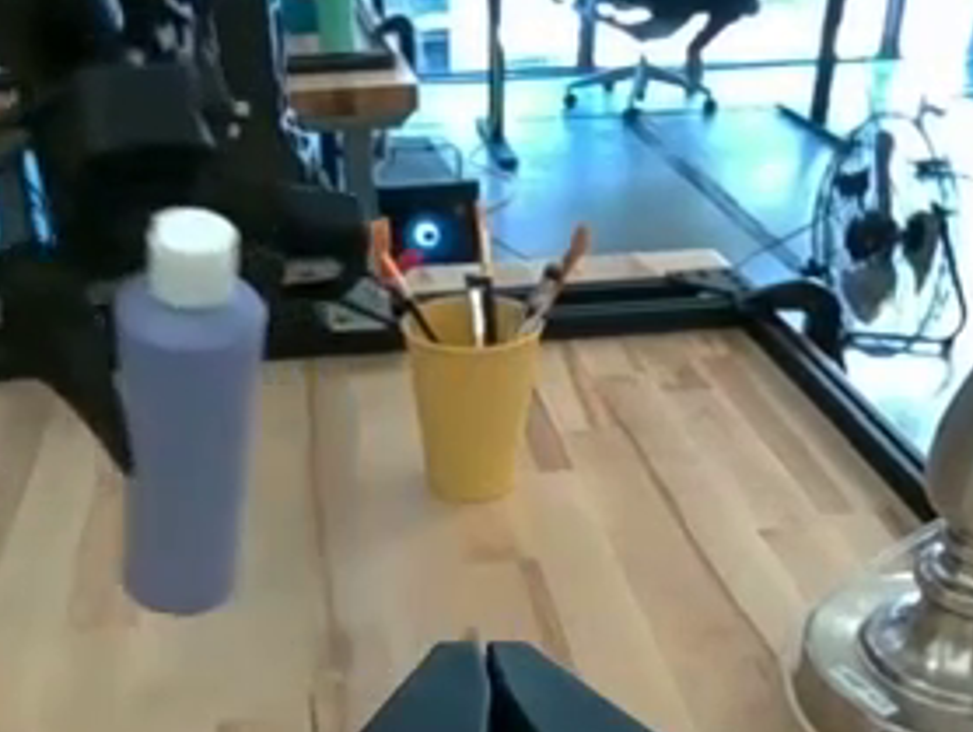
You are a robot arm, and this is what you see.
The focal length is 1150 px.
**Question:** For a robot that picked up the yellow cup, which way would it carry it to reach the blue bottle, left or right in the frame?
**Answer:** left

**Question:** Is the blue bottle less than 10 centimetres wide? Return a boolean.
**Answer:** true

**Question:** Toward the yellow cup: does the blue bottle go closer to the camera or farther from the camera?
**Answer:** farther

